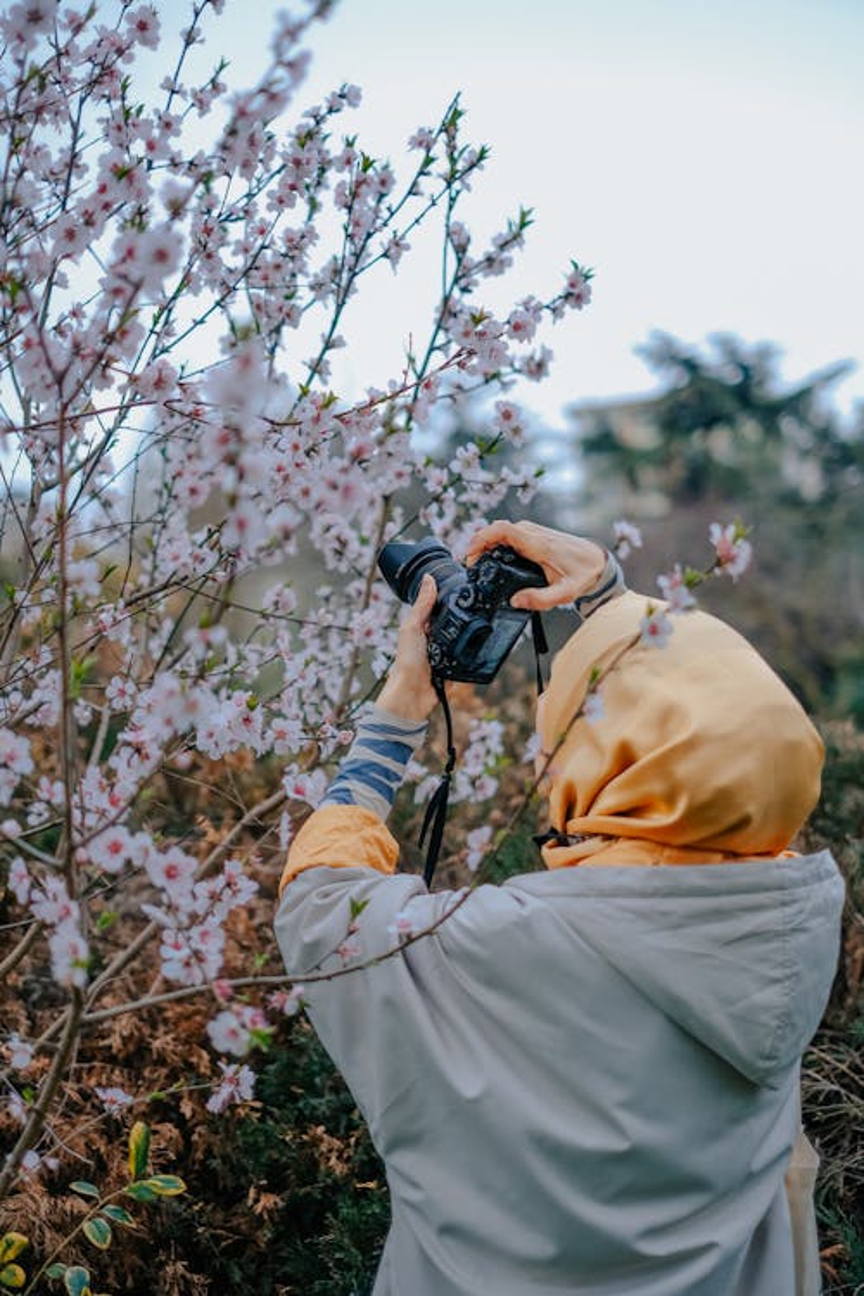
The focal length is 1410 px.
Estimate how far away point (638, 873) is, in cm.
118.8
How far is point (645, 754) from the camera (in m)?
1.20
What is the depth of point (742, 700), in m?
1.19
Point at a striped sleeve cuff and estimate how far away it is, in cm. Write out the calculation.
Location: (375, 762)
Edges: (349, 804), (401, 719)
Size in the image = sqrt((401 - 349)**2 + (804 - 719)**2) = 100 px
Physical size ~ 9.2 cm
Depth = focal length * physical size / size in the image = 1410 * 9.2 / 100 = 129.7 cm
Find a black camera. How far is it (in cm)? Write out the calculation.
Location: (465, 603)
Edges: (398, 541), (508, 652)
Size in the image = sqrt((508 - 398)**2 + (652 - 541)**2) = 156 px
Physical size ~ 14.8 cm
Depth = focal length * physical size / size in the image = 1410 * 14.8 / 156 = 133.8 cm
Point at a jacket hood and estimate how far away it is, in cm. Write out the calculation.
Location: (717, 946)
Edges: (520, 880), (828, 987)
Size in the image = sqrt((828 - 520)**2 + (987 - 880)**2) = 326 px
Physical size ~ 27.3 cm
Depth = focal length * physical size / size in the image = 1410 * 27.3 / 326 = 118.1 cm
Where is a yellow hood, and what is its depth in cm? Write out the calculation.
Location: (674, 745)
Edges: (543, 697), (813, 804)
Size in the image = sqrt((813 - 543)**2 + (804 - 697)**2) = 290 px
Physical size ~ 24.7 cm
Depth = focal length * physical size / size in the image = 1410 * 24.7 / 290 = 120.1 cm
